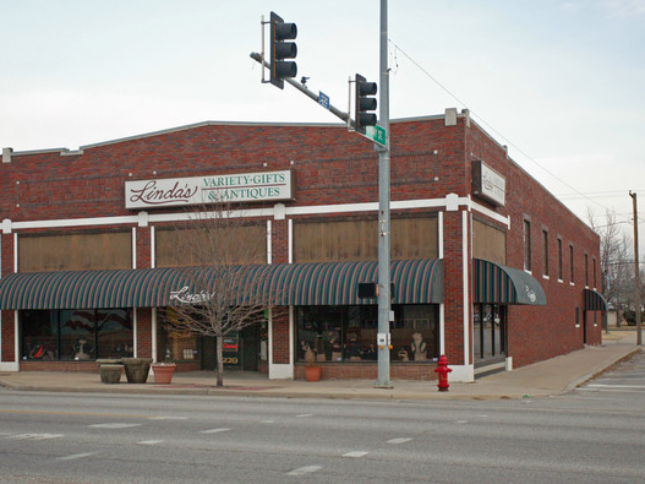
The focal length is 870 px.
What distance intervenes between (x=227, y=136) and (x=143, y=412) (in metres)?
12.7

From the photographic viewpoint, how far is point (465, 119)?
25096mm

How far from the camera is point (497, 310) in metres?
29.8

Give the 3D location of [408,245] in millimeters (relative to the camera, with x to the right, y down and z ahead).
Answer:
(2511, 107, 25592)

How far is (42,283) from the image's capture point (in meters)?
28.7

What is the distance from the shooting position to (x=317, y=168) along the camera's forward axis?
2638 cm

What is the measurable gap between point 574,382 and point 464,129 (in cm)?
794

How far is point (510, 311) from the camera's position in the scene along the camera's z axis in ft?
102

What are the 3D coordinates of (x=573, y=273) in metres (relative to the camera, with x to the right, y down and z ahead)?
(13.21, 1.68, 46.17)

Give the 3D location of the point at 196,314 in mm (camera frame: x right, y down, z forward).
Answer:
(-4044, 2316, 27856)

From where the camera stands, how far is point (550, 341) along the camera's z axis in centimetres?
3851

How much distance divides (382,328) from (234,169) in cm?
810

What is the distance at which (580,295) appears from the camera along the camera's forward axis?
49.2 metres

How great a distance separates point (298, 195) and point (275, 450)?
1570 cm

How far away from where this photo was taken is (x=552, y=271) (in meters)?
39.6

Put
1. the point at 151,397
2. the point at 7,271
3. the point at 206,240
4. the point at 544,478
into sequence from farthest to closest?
1. the point at 7,271
2. the point at 206,240
3. the point at 151,397
4. the point at 544,478

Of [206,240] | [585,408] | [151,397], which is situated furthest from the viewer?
[206,240]

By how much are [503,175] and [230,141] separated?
9408 millimetres

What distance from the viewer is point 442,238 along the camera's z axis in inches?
989

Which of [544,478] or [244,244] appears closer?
[544,478]

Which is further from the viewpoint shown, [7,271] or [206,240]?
[7,271]

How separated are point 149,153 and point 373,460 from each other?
19599mm
